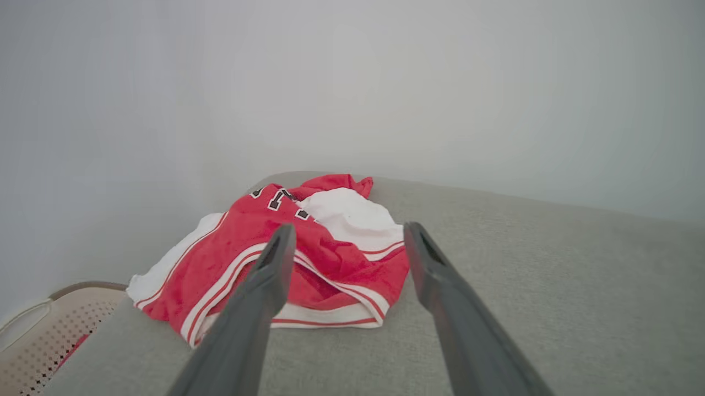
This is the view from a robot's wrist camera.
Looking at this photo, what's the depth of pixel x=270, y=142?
684 millimeters

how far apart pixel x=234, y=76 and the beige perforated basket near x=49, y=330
655 millimeters

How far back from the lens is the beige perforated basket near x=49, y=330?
514 millimeters

